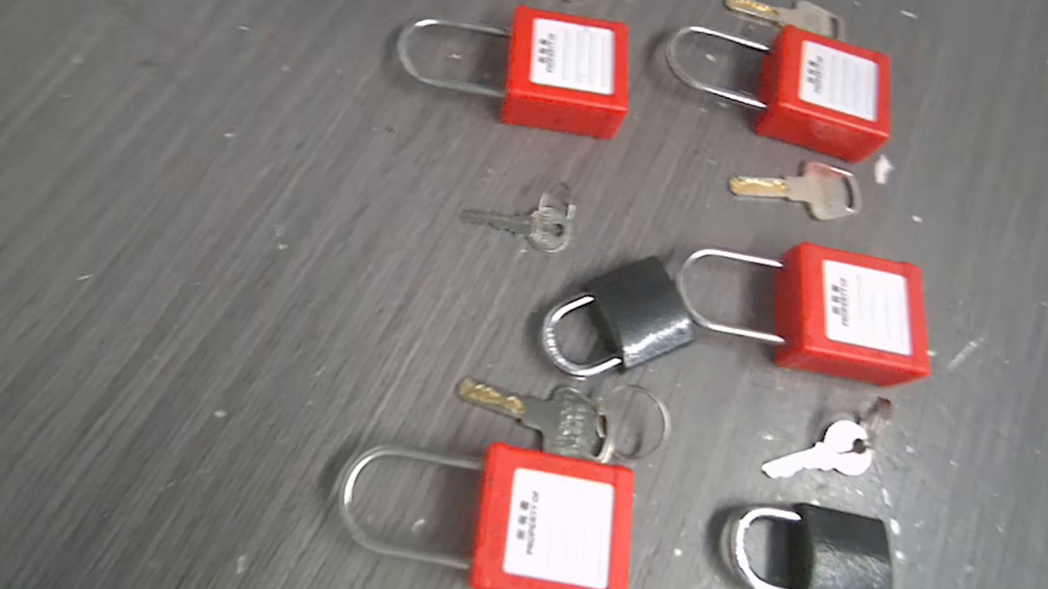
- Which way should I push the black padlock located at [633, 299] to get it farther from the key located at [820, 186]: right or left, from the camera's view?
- Left
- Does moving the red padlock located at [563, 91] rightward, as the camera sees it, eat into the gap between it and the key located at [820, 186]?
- Yes
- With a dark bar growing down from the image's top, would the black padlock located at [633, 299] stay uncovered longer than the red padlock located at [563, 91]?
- Yes
